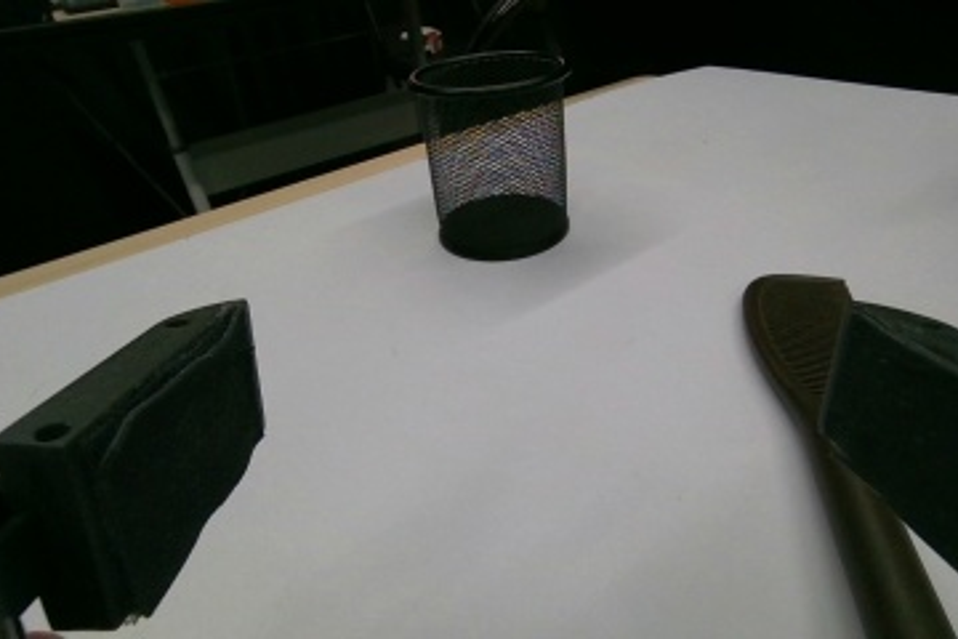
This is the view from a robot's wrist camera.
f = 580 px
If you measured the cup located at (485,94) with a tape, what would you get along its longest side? 4.9 in
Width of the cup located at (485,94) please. 3.0 in
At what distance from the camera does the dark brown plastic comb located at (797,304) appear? 10.6 in
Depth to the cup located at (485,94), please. 11.2 in
